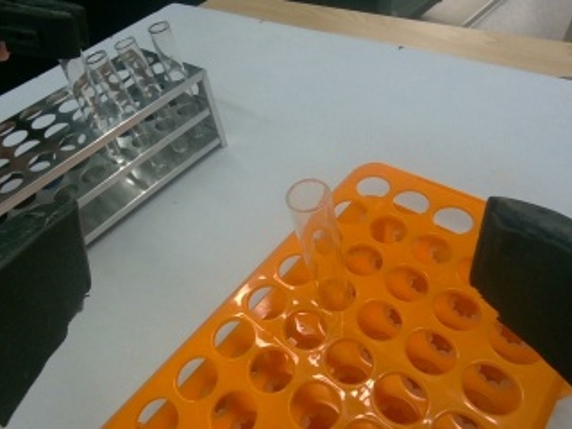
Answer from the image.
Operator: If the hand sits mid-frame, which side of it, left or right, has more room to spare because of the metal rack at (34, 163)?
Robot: Right
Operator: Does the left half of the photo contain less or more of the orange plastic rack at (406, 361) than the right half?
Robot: Less
